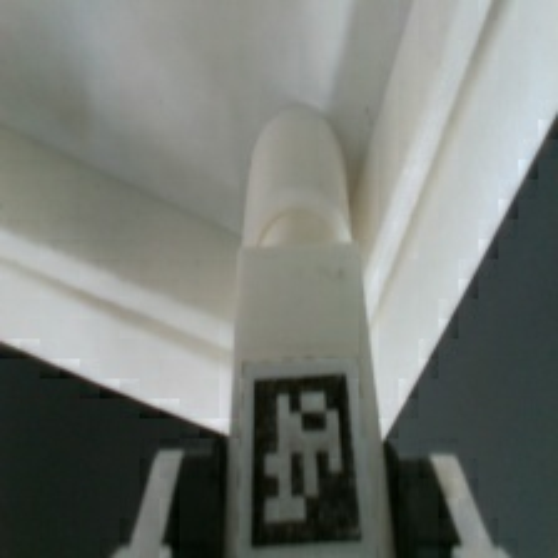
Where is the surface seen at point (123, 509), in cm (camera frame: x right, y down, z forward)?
(-8.9, 7.4, 22.0)

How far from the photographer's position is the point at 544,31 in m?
0.090

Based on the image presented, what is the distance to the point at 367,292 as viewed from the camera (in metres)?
0.121

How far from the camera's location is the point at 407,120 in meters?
0.105

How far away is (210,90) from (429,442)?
14.0cm

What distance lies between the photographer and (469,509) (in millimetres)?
73

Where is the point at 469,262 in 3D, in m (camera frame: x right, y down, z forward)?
(0.055, -0.002, 0.116)

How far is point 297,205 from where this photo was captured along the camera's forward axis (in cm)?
10.6

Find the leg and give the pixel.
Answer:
[305, 325]

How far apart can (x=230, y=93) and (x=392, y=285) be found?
6.1 centimetres

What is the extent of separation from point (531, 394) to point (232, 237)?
0.462ft

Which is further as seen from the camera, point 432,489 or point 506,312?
point 506,312

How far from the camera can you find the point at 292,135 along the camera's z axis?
121 mm

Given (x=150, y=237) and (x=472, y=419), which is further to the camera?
(x=472, y=419)

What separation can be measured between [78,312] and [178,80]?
0.052 meters

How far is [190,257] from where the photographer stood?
0.133 meters

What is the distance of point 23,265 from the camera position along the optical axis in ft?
0.390

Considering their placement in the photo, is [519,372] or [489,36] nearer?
[489,36]
